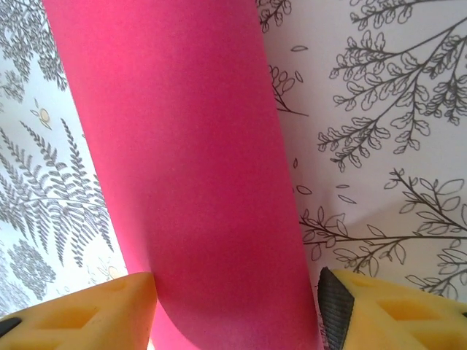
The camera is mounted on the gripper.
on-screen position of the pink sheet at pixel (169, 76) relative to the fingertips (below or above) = above
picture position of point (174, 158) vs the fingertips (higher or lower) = higher
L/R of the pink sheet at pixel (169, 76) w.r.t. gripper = left
